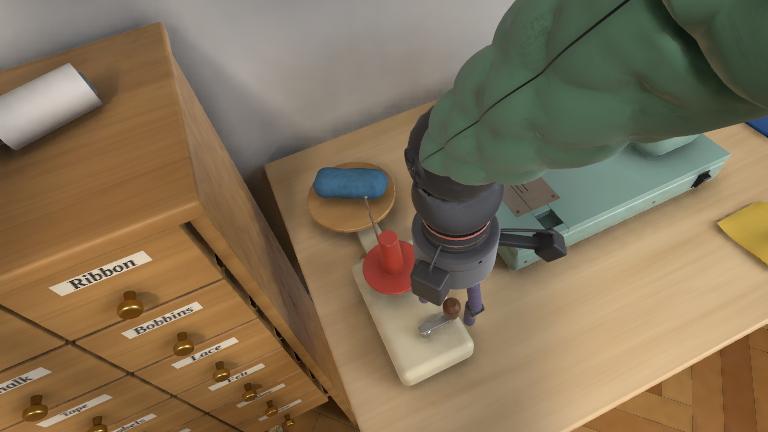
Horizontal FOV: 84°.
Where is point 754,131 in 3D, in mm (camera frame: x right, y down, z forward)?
(682, -156, 788)

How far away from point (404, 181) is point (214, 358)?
0.44 metres

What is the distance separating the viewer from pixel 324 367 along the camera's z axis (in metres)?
0.94

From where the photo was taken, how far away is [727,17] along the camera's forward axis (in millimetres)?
75

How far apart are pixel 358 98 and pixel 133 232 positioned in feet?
1.96

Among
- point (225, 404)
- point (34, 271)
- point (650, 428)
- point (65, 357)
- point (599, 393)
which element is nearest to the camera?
point (34, 271)

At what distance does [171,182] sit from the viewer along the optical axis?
1.364 ft

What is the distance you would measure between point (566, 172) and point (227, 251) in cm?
53.1

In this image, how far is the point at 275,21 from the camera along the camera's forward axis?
71.5cm

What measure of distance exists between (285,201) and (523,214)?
1.418ft

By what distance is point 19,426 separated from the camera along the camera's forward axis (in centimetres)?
55.1

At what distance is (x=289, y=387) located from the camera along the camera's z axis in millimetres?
815

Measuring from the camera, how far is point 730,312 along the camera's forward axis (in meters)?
0.60

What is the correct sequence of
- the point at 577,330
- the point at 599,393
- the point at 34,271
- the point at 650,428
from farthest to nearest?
the point at 650,428 → the point at 577,330 → the point at 599,393 → the point at 34,271

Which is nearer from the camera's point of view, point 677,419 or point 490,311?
point 490,311

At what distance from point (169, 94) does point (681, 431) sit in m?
1.44

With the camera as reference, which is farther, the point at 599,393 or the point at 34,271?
the point at 599,393

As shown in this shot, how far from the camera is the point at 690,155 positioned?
0.69 metres

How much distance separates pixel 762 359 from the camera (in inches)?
48.93

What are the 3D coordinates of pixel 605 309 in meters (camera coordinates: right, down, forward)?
(0.321, 0.136, 0.620)

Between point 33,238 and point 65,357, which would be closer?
point 33,238

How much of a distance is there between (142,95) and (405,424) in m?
0.53

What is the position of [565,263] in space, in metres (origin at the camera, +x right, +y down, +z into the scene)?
(0.285, 0.075, 0.671)
